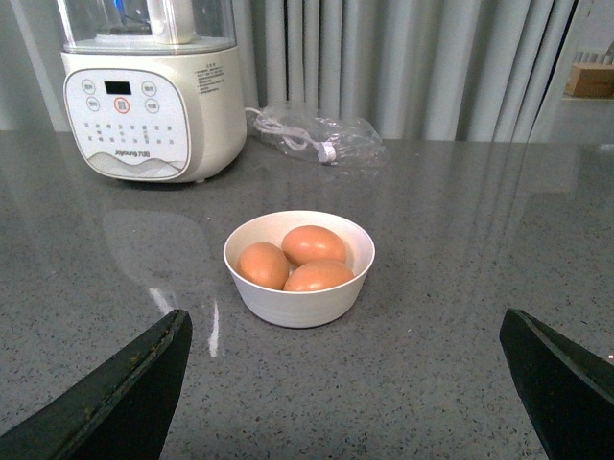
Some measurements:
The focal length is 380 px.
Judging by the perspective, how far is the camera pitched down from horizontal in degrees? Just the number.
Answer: 30
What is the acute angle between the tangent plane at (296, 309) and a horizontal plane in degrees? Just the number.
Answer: 75
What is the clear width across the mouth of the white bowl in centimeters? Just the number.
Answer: 11
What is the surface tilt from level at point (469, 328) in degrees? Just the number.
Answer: 0
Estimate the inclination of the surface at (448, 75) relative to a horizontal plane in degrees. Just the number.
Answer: 87
